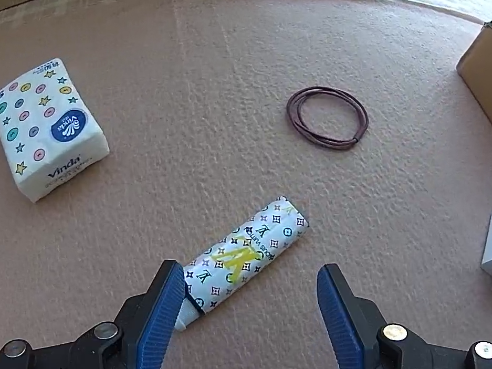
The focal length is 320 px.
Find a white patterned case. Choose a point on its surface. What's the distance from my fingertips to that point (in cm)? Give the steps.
Where the fingertips would meet: at (249, 267), depth ≈ 13.1 cm
White patterned case: at (244, 256), depth ≈ 14.8 cm
Forward = object depth − fingertip depth = 14.8 − 13.1 = 1.7 cm
Right of the fingertips ≈ -0.3 cm
Down from the fingertips ≈ -0.1 cm
Straight-line distance = √(forward² + right² + down²) = √(1.7² + (-0.3)² + (-0.1)²) = 1.7 cm
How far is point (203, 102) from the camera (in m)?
0.197
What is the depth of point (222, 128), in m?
0.190
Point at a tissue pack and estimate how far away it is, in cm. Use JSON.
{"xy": [47, 130], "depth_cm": 14.2}
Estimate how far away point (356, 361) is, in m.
0.073
